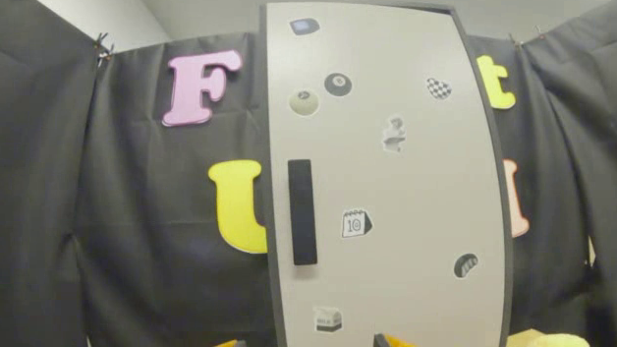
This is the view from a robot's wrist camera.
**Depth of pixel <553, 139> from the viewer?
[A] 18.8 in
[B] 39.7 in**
B

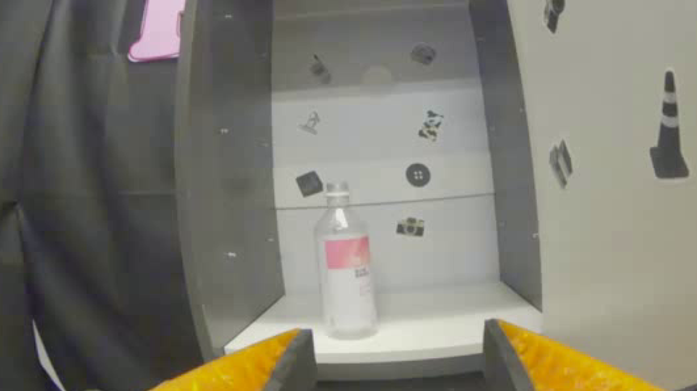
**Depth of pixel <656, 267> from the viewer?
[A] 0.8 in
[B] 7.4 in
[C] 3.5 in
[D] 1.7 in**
B

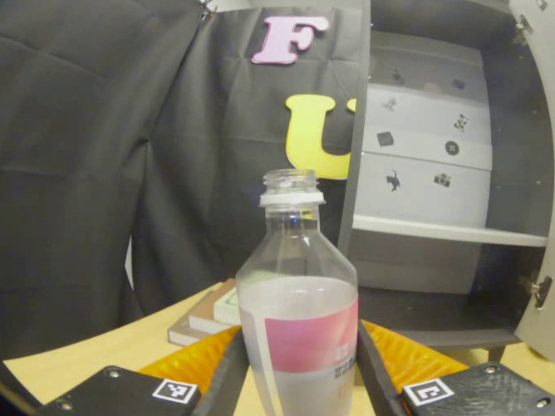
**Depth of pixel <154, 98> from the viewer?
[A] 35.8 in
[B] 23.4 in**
A

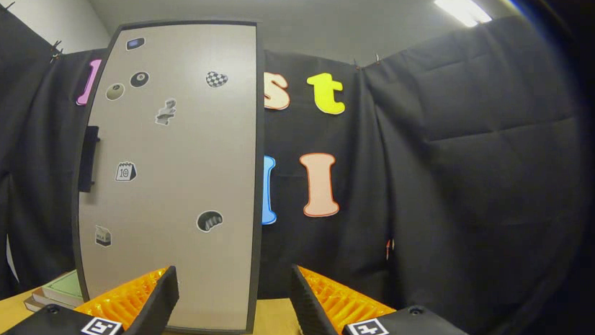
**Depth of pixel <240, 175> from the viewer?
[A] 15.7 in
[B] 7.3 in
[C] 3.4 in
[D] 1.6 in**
A

